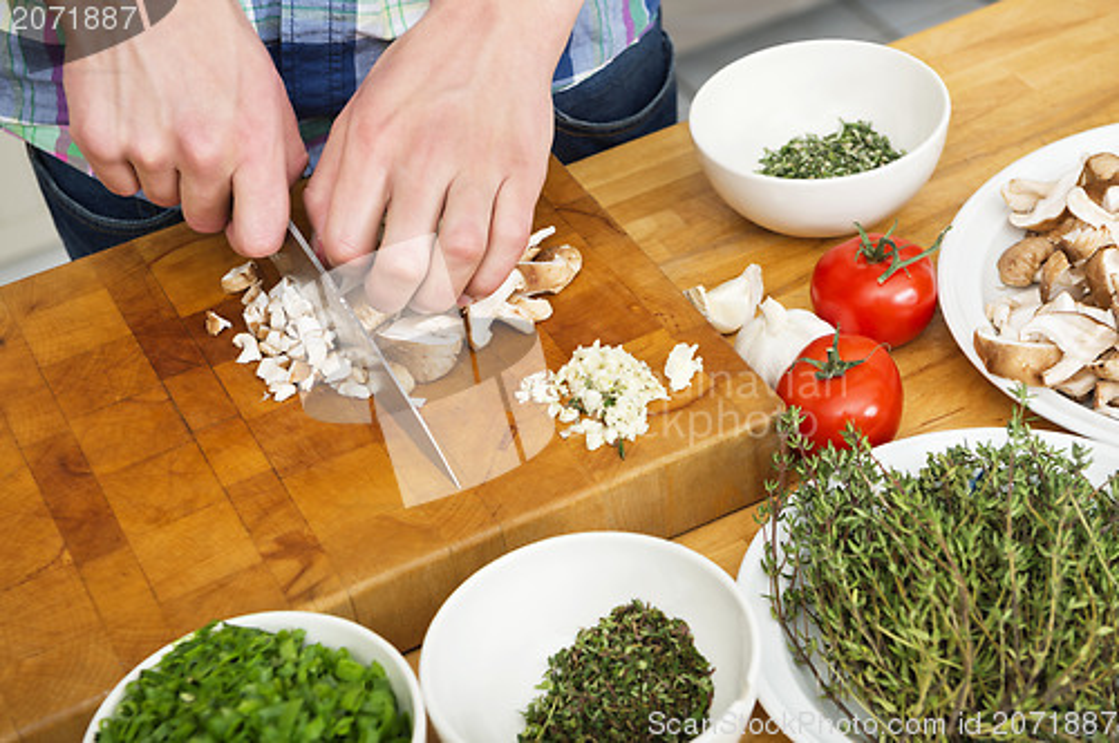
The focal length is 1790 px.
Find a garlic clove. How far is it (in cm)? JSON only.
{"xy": [777, 339], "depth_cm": 89.6}
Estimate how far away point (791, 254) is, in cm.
99.5
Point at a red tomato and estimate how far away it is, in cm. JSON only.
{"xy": [876, 287], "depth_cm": 90.1}
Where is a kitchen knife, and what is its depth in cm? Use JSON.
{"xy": [359, 348], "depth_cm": 89.8}
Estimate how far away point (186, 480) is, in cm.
87.6
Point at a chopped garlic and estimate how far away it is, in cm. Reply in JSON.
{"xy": [598, 394], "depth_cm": 86.5}
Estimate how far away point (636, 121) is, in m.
1.139
